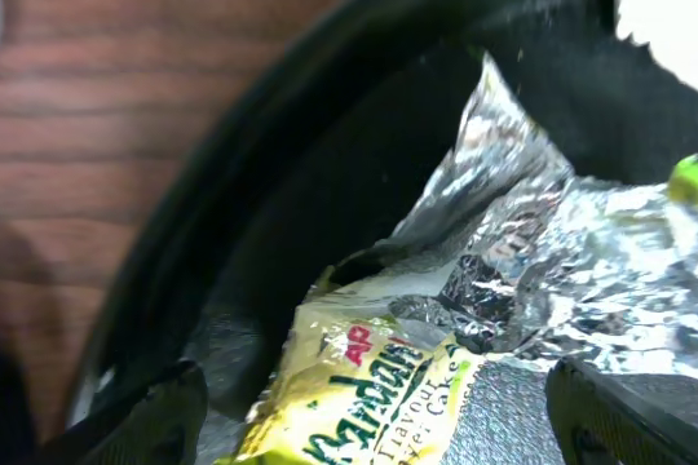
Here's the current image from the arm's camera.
Project the fingertip-to-silver foil near [626, 279] vector onto the approach axis: how long is it?
1.0 cm
lateral/vertical alignment correction for the silver foil near [626, 279]
A) left 5.8 cm, then up 2.1 cm
B) right 5.8 cm, then up 2.1 cm
C) right 5.8 cm, then down 2.1 cm
D) left 5.8 cm, then down 2.1 cm
B)
